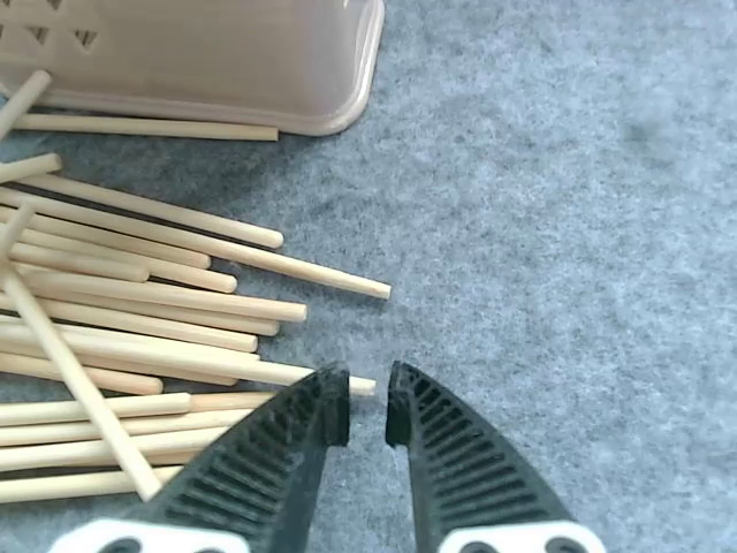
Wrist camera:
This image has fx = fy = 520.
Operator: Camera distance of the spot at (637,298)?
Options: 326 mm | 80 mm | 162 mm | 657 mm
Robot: 162 mm
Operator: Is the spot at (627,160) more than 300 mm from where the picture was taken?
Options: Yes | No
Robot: No
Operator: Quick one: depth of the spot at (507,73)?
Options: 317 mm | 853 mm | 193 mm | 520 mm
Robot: 193 mm
